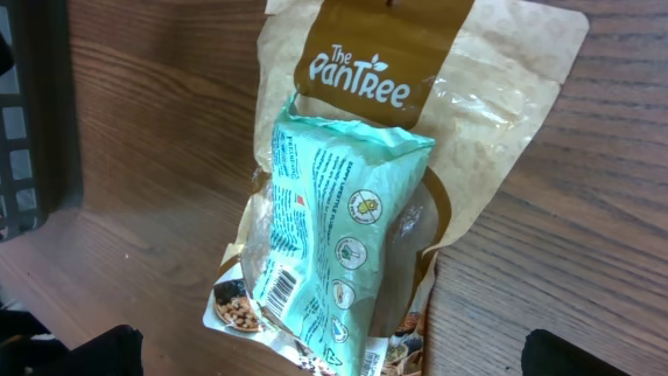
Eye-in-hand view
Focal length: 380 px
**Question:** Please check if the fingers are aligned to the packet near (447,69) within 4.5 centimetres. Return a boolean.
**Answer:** false

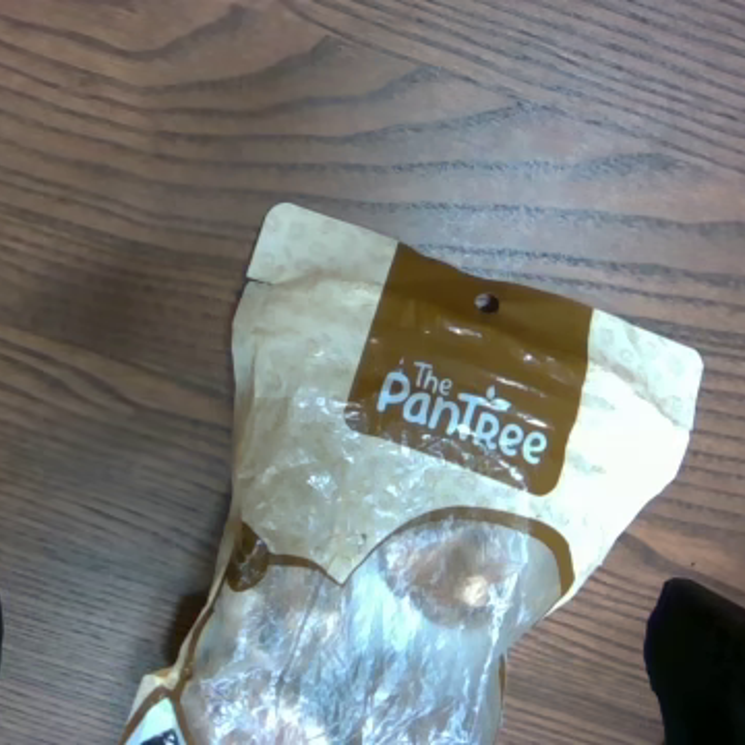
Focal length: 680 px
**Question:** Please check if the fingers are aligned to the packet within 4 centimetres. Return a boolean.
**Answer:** false

